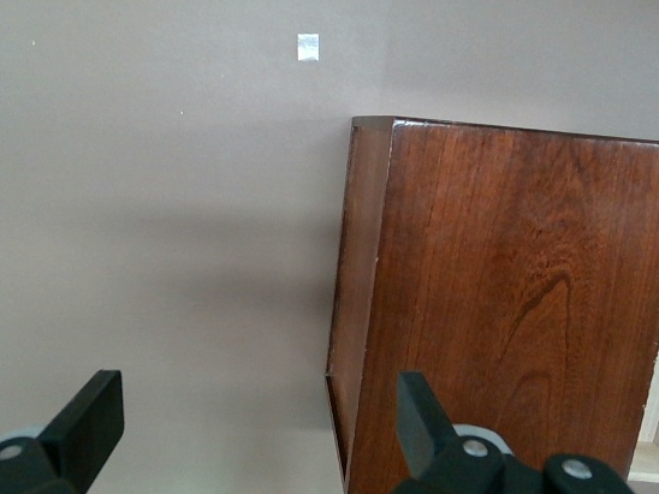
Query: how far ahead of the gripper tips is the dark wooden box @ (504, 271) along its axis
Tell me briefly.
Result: 0.214m forward.
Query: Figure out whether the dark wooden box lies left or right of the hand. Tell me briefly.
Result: Right, judging by the image.
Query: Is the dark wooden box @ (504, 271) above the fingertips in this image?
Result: Yes.
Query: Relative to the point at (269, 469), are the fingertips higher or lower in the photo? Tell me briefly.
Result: The fingertips are higher in the photo.
